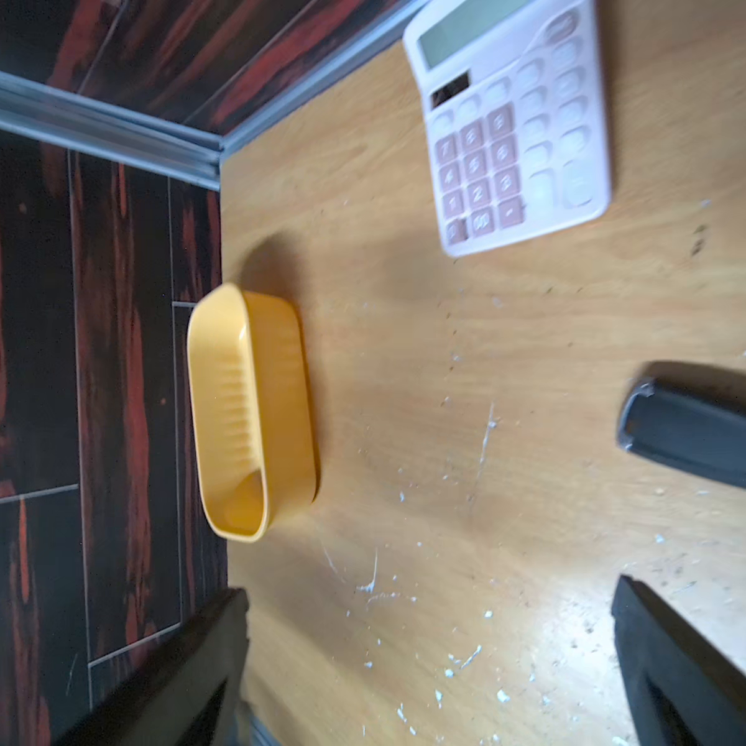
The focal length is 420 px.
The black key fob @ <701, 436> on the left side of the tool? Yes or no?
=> No.
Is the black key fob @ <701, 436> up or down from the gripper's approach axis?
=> Move the gripper down.
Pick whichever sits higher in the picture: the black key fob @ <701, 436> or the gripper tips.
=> The black key fob @ <701, 436> is higher in the picture.
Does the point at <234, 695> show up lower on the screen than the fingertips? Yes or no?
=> Yes.
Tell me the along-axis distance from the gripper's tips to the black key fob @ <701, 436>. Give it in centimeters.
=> Close to 10.2 cm.
